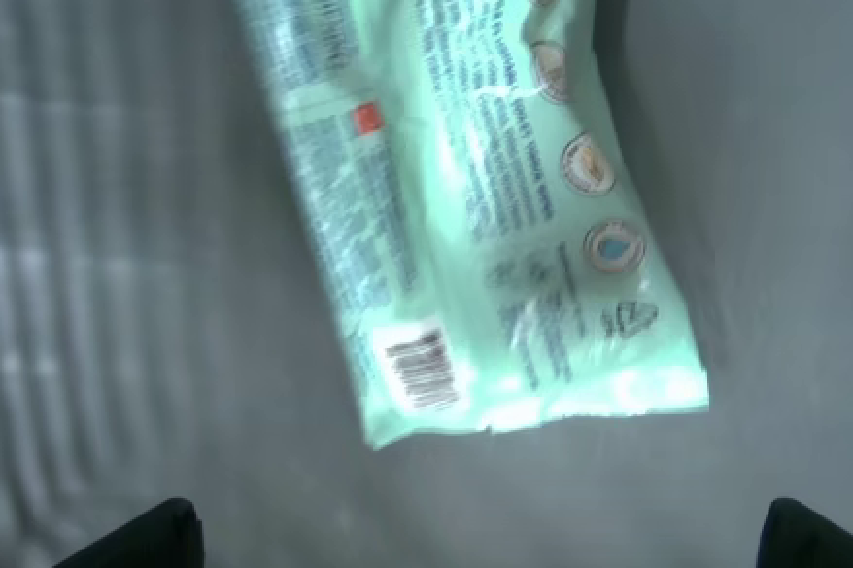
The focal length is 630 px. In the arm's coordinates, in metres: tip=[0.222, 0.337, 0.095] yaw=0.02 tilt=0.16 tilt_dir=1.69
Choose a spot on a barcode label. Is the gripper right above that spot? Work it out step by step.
Barcode label: pixel (412, 347)
Where the gripper would land: (469, 389)
Gap right in the image ≈ -0.014 m
Gap up in the image ≈ 0.011 m
Image right, in the arm's axes = (cos(yaw), sin(yaw)) = (cos(0.02), sin(0.02)) = (1.000, 0.020)
Image up, in the arm's axes = (-sin(yaw), cos(yaw)) = (-0.020, 1.000)
Move = gap right × image right + gap up × image up = -0.014 × (1.000, 0.020) + 0.011 × (-0.020, 1.000) = (-0.014, 0.011) m
New position = tip + move = (0.222, 0.337) + (-0.014, 0.011) = (0.208, 0.348) m
Length of the move = √((-0.014)² + 0.011²) = 0.018 m
Lined up (within 0.02 m)? 0.018 < 0.02, so yes
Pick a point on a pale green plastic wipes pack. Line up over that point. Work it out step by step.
Pale green plastic wipes pack: pixel (498, 281)
Where the gripper would land: (469, 389)
Gap right in the image ≈ 0.006 m
Gap up in the image ≈ 0.027 m
Image right, in the arm's axes = (cos(yaw), sin(yaw)) = (cos(0.02), sin(0.02)) = (1.000, 0.020)
Image up, in the arm's axes = (-sin(yaw), cos(yaw)) = (-0.020, 1.000)
Move = gap right × image right + gap up × image up = 0.006 × (1.000, 0.020) + 0.027 × (-0.020, 1.000) = (0.005, 0.027) m
New position = tip + move = (0.222, 0.337) + (0.005, 0.027) = (0.227, 0.364) m
Length of the move = √(0.005² + 0.027²) = 0.027 m
Lined up already (within 0.02 m)? 0.027 ≥ 0.02, so no
